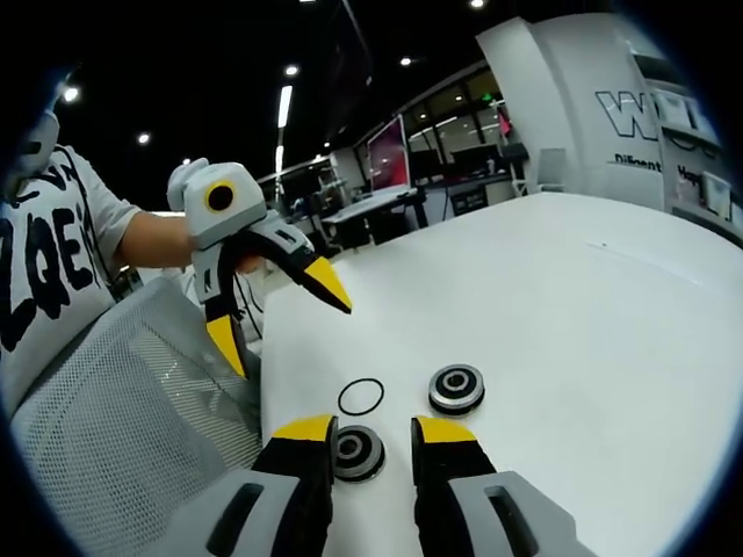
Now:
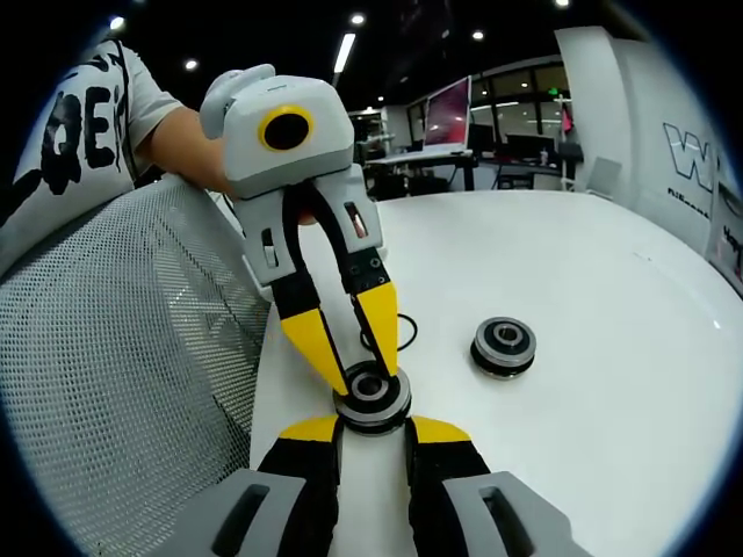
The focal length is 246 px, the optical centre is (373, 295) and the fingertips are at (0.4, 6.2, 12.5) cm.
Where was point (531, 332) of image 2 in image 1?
[477, 371]
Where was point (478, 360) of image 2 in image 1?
[436, 407]
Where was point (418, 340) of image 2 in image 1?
[385, 398]
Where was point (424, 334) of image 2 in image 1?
[389, 391]
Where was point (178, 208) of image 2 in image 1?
[156, 308]
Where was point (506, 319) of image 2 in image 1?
[454, 367]
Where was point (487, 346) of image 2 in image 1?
[439, 396]
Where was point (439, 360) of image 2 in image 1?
[403, 410]
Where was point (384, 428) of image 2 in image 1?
[364, 477]
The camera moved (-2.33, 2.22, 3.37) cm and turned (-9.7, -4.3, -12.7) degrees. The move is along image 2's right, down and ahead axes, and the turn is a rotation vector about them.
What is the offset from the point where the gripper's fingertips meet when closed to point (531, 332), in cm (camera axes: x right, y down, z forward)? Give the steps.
Same point in image 1: (477, 371)
Lens distortion: too large to triangulate
Depth ≈ 13.6 cm
Right of the camera ≈ 10.3 cm
Down from the camera ≈ 2.4 cm
Offset = (right, down, depth) − fingertips = (10.3, 2.4, 13.6) − (0.4, 6.2, 12.5) = (9.9, -3.8, 1.1) cm
Between the fingers? no
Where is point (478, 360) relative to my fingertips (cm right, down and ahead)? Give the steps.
Same point in image 1: (436, 407)
Lens distortion: too large to triangulate
Depth ≈ 13.8 cm
Right of the camera ≈ 6.5 cm
Down from the camera ≈ 4.0 cm
Offset = (right, down, depth) − fingertips = (6.5, 4.0, 13.8) − (0.4, 6.2, 12.5) = (6.1, -2.2, 1.3) cm
Between the fingers? no
